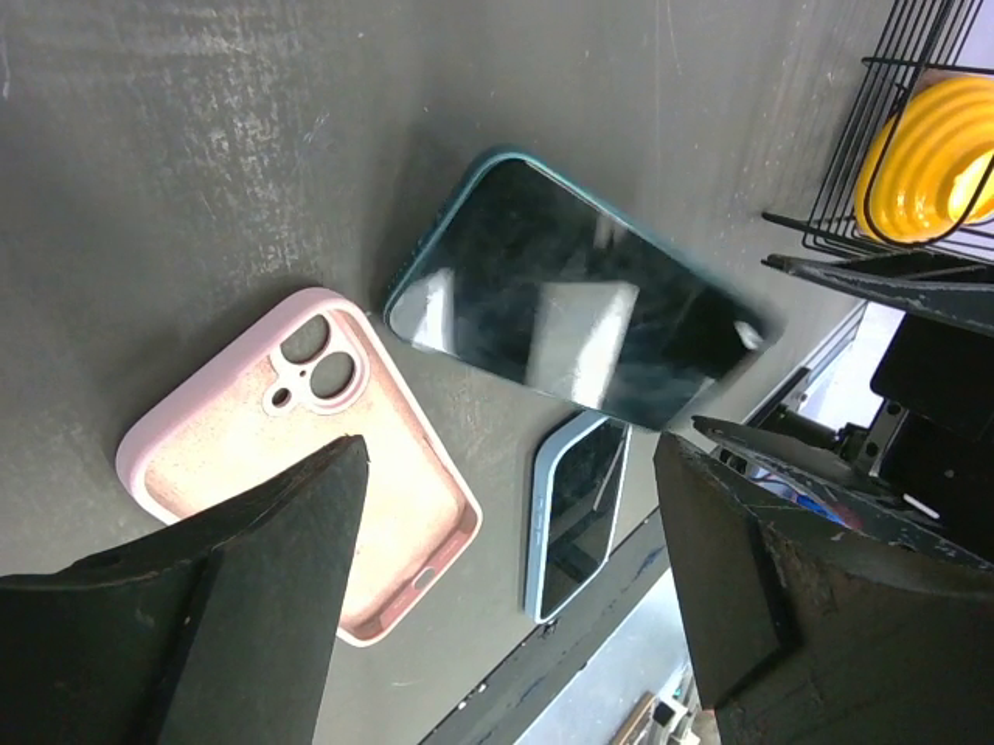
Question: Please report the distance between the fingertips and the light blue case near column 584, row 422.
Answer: About 17.4 centimetres.

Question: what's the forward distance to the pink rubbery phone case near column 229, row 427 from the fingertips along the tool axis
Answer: About 1.4 centimetres.

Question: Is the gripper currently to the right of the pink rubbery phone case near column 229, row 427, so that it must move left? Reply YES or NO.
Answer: YES.

